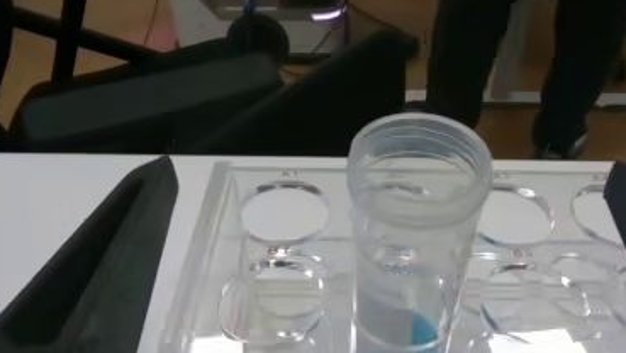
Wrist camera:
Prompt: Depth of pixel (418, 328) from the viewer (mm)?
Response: About 137 millimeters.

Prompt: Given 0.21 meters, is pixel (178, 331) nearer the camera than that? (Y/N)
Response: Y.

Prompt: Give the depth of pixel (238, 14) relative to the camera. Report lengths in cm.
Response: About 177.1 centimeters.

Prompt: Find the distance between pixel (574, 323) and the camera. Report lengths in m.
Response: About 0.202 meters.

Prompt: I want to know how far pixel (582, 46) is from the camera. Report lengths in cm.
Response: About 113.1 centimeters.

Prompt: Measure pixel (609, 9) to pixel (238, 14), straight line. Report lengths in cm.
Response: About 109.9 centimeters.

